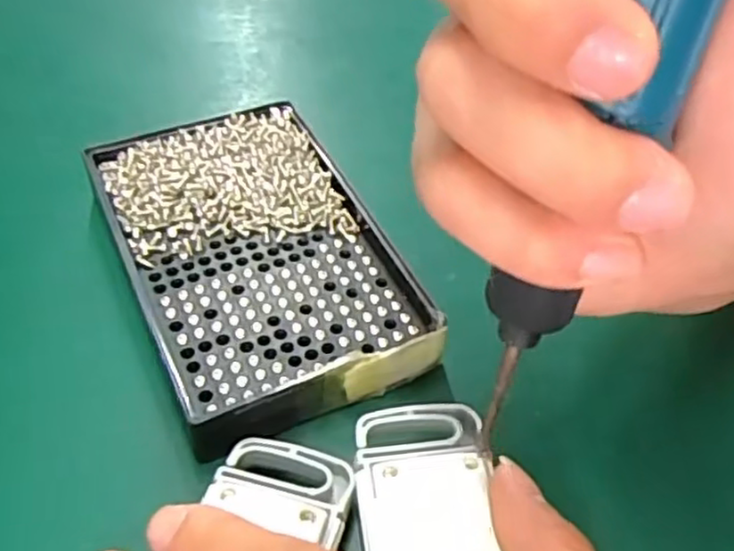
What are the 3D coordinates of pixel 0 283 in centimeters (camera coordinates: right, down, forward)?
(-13.6, 0.3, 26.7)

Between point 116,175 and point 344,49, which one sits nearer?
point 116,175

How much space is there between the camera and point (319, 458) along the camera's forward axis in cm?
21.1

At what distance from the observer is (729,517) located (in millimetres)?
218

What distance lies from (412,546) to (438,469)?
0.022 m

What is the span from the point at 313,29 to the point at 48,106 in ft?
0.474

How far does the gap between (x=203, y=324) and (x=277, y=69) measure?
0.176 metres

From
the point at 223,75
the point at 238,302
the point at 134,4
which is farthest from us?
the point at 134,4

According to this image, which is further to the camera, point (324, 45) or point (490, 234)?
point (324, 45)

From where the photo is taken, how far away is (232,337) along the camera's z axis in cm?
23.8

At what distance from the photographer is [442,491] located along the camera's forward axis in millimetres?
188

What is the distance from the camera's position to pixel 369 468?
0.197 metres

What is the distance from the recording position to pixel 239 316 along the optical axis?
244mm

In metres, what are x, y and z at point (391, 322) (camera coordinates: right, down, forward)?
(0.009, 0.017, 0.246)

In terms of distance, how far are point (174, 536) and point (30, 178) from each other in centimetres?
19.2

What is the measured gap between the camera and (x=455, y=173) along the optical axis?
0.131 meters

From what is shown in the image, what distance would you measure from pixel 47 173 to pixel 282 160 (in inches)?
4.12

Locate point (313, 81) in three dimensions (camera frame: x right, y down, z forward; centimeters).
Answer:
(-2.8, -10.0, 35.9)

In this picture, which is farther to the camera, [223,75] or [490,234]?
[223,75]

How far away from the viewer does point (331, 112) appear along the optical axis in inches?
13.64

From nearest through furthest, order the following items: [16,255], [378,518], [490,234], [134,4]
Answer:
1. [490,234]
2. [378,518]
3. [16,255]
4. [134,4]

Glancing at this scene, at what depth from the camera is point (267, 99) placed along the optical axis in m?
0.350

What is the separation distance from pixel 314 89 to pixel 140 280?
0.150m
